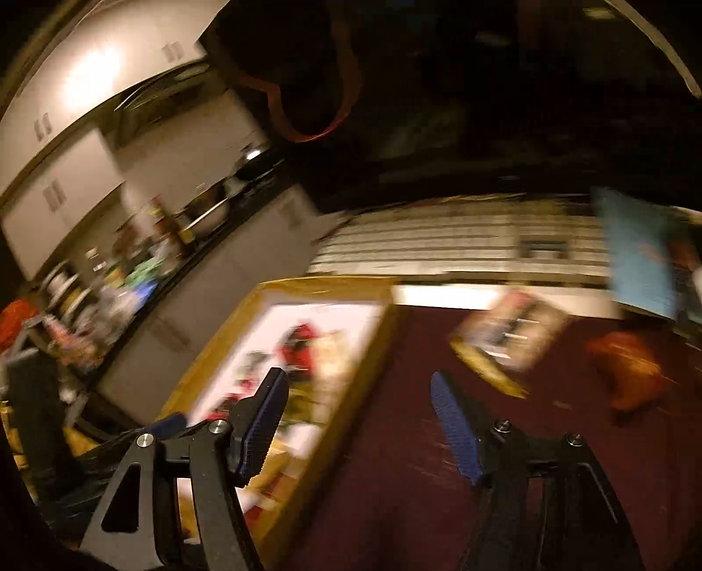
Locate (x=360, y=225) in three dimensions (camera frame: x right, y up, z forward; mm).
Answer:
(5, 120, 412)

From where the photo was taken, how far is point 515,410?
170 millimetres

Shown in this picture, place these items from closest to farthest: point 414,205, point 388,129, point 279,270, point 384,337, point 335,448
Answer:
1. point 335,448
2. point 384,337
3. point 388,129
4. point 414,205
5. point 279,270

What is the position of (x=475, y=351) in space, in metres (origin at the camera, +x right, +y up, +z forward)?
(0.099, -0.042, 0.209)

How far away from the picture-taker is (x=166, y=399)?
835mm

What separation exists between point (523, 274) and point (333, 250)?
10.68 inches

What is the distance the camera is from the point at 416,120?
27.7 centimetres

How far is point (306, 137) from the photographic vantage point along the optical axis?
26.2cm

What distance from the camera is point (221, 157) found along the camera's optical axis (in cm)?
136.1

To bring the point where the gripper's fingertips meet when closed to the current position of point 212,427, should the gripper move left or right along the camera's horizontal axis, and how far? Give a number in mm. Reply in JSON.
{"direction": "left", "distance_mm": 47}

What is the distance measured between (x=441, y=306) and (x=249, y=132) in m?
1.845

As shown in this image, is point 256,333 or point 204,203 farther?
point 204,203

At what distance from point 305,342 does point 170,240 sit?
3.003 feet

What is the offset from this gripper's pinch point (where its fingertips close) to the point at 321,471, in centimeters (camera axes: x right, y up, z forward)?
(-3.0, -9.9, 5.6)

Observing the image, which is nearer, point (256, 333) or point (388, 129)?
point (388, 129)

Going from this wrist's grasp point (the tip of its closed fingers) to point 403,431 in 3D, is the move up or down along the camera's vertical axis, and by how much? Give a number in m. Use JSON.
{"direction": "down", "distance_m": 0.068}

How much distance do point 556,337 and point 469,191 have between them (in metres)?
0.231

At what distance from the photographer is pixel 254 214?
42.96 inches

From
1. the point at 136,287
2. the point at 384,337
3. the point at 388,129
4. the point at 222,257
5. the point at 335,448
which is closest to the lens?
the point at 335,448

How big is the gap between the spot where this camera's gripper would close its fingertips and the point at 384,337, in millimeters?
136

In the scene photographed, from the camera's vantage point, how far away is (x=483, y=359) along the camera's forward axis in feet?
0.665

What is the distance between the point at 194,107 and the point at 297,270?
50.68 inches

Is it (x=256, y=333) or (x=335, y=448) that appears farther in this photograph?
(x=256, y=333)

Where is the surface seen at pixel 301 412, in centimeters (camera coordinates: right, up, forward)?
(-5.2, -10.3, 23.5)

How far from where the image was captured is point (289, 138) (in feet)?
0.861

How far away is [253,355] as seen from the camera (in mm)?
346

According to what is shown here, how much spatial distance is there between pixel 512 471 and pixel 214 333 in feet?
3.743
